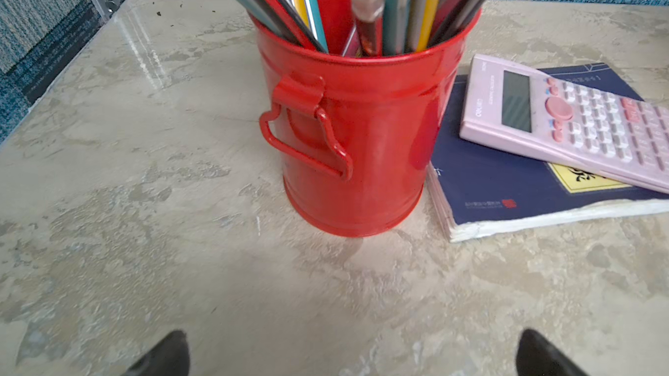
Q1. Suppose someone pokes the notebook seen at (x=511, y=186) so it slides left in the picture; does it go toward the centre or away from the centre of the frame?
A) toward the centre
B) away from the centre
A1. A

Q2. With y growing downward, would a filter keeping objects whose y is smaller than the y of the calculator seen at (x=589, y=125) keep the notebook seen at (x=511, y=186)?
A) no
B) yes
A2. A

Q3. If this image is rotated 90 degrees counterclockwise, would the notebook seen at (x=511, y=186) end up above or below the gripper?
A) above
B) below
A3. A

